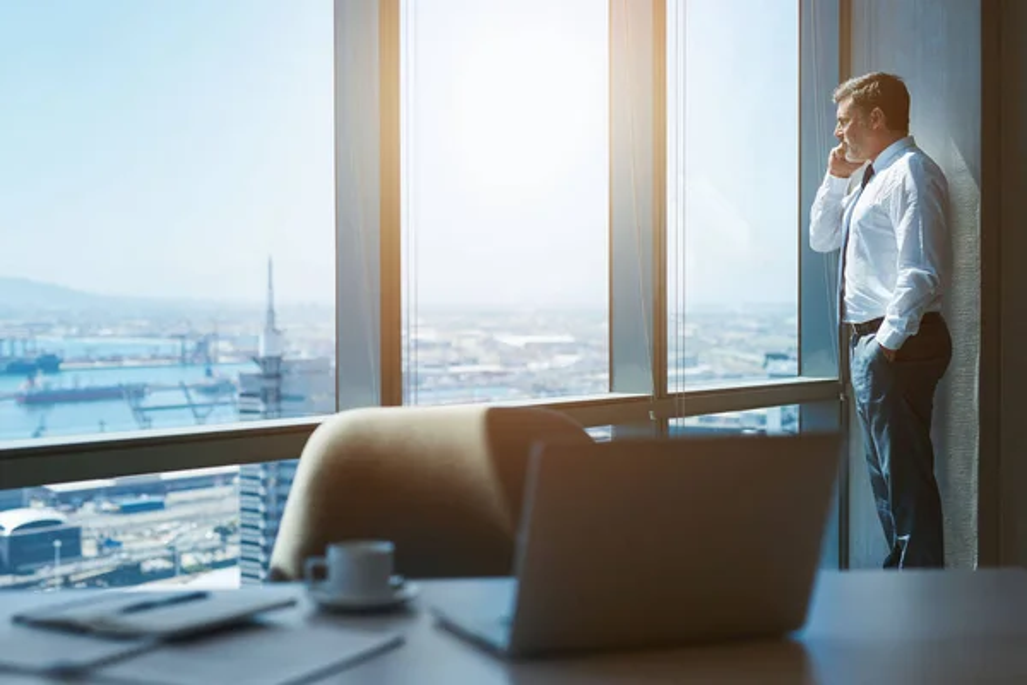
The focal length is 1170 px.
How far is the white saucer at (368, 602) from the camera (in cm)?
135.7
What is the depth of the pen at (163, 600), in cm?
133.9
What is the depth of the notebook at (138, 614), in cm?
128.5
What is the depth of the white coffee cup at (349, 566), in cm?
138.3
